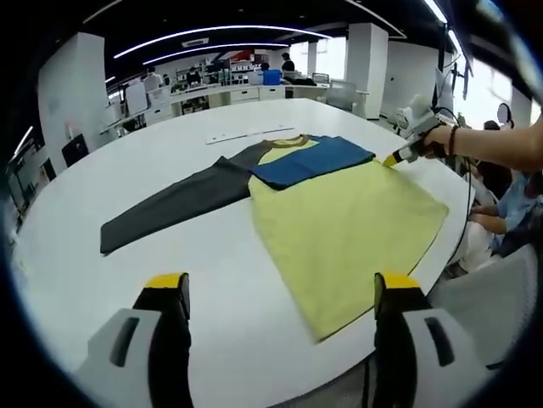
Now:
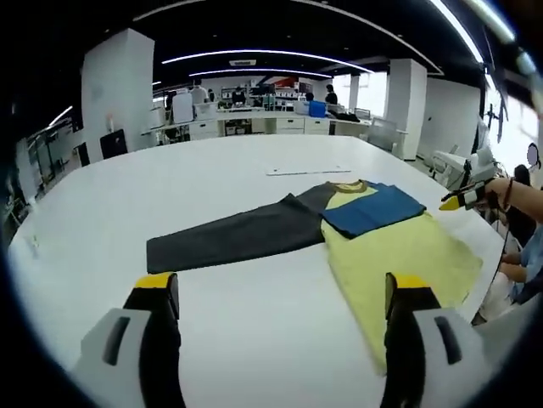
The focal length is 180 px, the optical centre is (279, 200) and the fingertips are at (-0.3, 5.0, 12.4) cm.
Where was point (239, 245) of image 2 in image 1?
[173, 211]
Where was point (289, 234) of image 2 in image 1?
[217, 193]
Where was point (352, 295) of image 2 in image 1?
[276, 248]
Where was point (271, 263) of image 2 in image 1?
[198, 222]
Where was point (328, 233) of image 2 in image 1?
[254, 186]
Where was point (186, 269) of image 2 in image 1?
[131, 242]
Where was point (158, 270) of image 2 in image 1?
[109, 249]
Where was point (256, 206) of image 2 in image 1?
[191, 174]
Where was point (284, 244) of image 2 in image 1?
[211, 203]
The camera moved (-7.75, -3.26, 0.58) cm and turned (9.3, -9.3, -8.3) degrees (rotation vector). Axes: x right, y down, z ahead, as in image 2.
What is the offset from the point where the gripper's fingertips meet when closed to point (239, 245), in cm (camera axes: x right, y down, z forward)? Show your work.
In image 1: (173, 211)
Lens distortion: too large to triangulate
Depth by eye ≈ 28.2 cm
Right of the camera ≈ -6.5 cm
Down from the camera ≈ 7.4 cm
From the fingertips = (right, down, depth) - fingertips = (-6.5, 7.4, 28.2) - (-0.3, 5.0, 12.4) = (-6.2, 2.4, 15.8) cm
Is that point where the fingertips would close? no
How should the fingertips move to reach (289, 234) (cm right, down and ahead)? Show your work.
In image 1: (217, 193)
Lens distortion: too large to triangulate
Depth by eye ≈ 31.0 cm
Right of the camera = (x - centre x) · depth / focal length = (289 - 279) · 31.0 / 180 = 1.7 cm
Down from the camera = (y - centre y) · depth / focal length = (234 - 200) · 31.0 / 180 = 5.9 cm
From the fingertips = (right, down, depth) - fingertips = (1.7, 5.9, 31.0) - (-0.3, 5.0, 12.4) = (2.0, 0.9, 18.6) cm
Is that point where the fingertips would close? no
